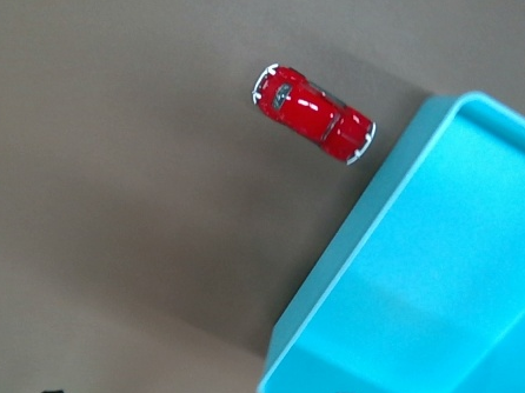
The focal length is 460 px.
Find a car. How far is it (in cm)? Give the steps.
Pixel: (293, 101)
Endpoints: (258, 78), (367, 146)
Apparent size = sqrt((367 - 258)**2 + (146 - 78)**2) = 128 px
Real size ~ 11.6 cm
Distance from the camera = focal length * real size / apparent size = 460 * 11.6 / 128 = 41.7 cm
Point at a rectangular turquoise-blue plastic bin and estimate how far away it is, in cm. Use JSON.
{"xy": [452, 307], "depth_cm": 48.8}
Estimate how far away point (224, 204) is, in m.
0.472
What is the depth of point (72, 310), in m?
0.546
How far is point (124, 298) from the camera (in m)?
0.530
